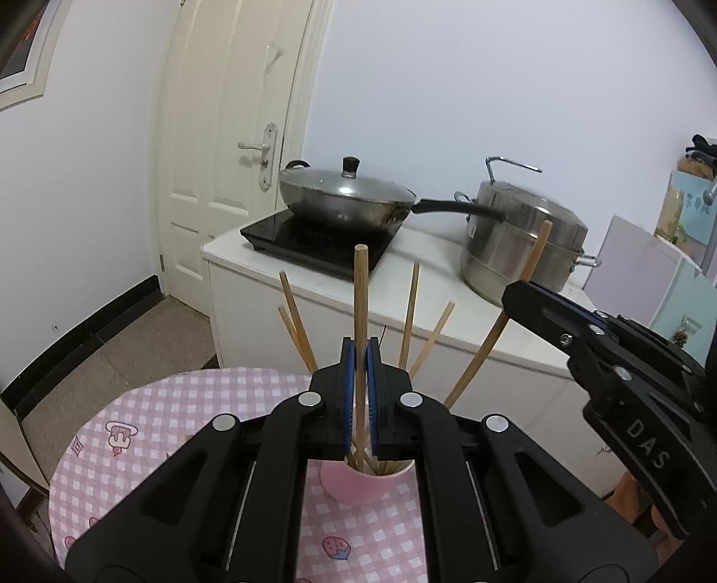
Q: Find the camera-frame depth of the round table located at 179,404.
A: Approximately 27.8 centimetres
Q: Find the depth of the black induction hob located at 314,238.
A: Approximately 54.6 centimetres
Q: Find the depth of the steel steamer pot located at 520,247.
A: Approximately 45.8 centimetres
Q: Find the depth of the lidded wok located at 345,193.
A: Approximately 49.4 centimetres
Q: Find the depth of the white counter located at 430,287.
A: Approximately 54.7 centimetres
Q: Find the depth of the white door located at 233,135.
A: Approximately 89.5 centimetres
